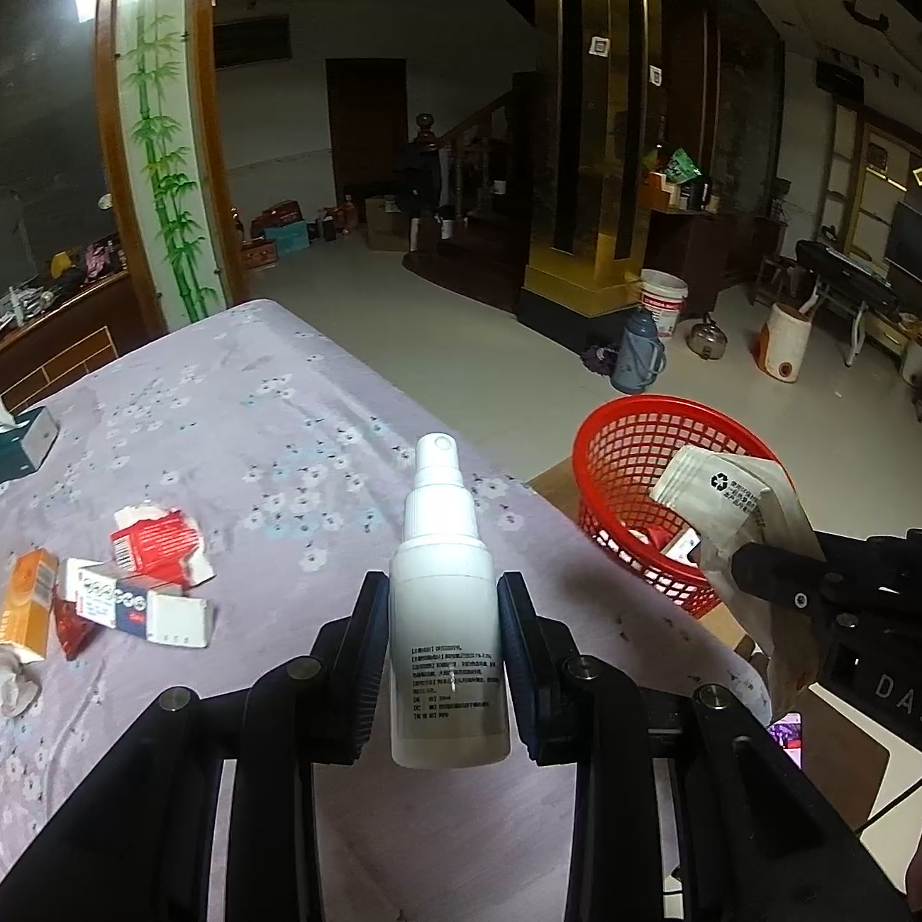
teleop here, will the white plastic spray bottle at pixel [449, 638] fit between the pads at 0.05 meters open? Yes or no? Yes.
